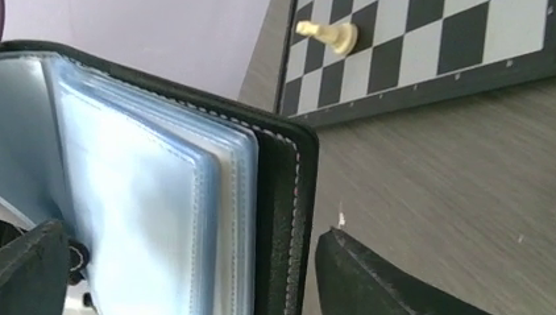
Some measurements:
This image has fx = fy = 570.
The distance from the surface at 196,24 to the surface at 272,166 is 632 mm.
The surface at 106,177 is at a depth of 153 mm.
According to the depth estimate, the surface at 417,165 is 377 mm from the camera.
